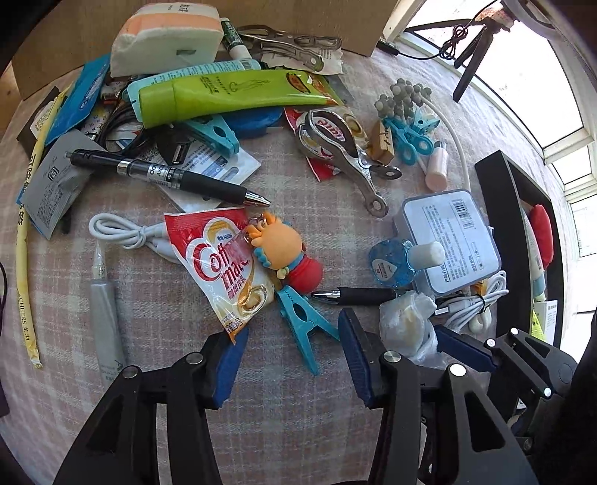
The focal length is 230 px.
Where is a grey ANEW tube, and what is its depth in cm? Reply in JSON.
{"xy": [102, 303], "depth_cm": 9.2}
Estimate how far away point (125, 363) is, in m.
0.095
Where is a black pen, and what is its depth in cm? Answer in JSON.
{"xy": [172, 177], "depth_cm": 10.5}
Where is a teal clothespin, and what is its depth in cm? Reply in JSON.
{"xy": [303, 322], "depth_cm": 11.7}
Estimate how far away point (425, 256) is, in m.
0.098
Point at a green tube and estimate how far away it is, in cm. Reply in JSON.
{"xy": [181, 98], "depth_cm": 9.1}
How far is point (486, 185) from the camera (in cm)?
19.2
